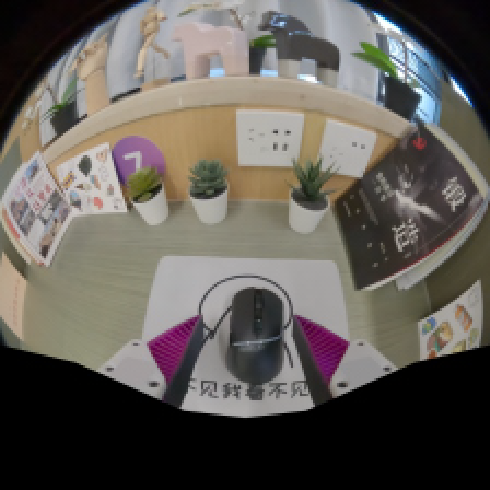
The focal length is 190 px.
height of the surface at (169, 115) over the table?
6.4 in
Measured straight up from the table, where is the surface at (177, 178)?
2.0 in
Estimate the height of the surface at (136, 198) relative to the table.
2.3 in
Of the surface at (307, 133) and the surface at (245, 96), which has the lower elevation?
the surface at (307, 133)
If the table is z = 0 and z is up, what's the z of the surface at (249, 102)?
6.8 in
